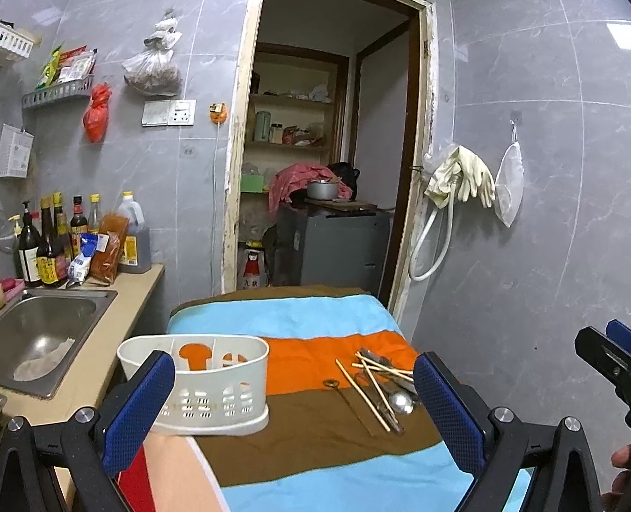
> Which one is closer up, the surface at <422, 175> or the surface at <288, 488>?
the surface at <288, 488>
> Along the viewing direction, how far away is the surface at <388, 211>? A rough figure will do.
1.57m
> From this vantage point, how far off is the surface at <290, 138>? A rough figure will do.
2.12m
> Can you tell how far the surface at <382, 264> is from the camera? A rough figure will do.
1.60m
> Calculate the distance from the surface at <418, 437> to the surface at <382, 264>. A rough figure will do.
1.30m
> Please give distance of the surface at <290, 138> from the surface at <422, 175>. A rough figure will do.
1.39m
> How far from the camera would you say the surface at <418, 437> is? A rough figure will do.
0.34m
